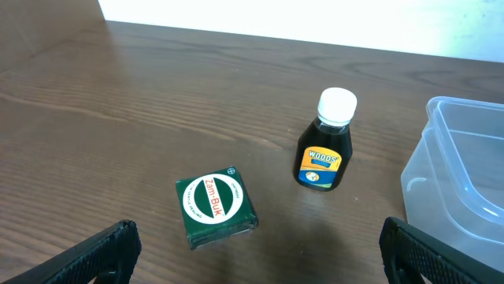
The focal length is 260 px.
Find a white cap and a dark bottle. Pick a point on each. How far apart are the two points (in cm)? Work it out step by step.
White cap: pixel (339, 99), depth ~ 21.5 cm
Dark bottle: pixel (324, 143), depth ~ 23.6 cm
Difference across the image ~ 3.7 cm
Depth difference = 23.6 - 21.5 = 2.1 cm
Total distance = sqrt(difference across the image**2 + depth difference**2) = sqrt(3.7**2 + 2.1**2) = 4.3 cm
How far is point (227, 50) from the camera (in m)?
0.535
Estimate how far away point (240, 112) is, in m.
0.381
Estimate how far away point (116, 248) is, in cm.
8.4
